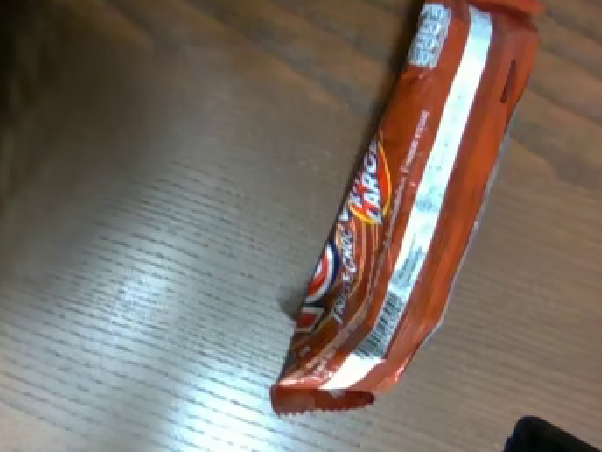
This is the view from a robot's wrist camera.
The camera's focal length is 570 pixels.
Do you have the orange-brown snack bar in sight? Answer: yes
